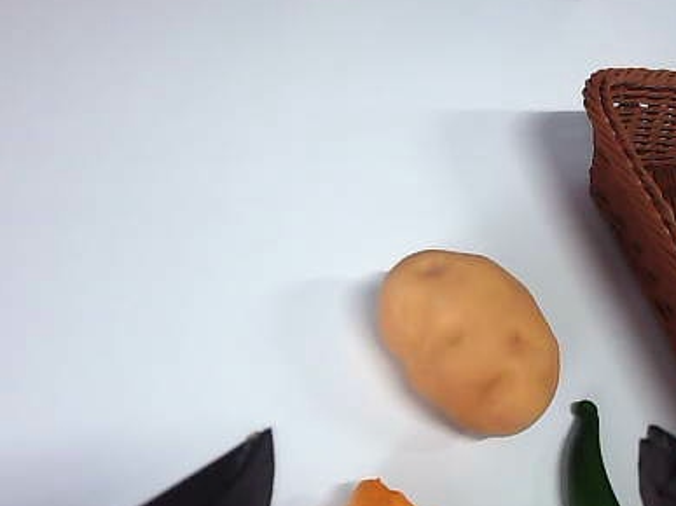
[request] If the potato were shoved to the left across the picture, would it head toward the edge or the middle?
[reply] the middle
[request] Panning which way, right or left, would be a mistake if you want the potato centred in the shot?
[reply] left
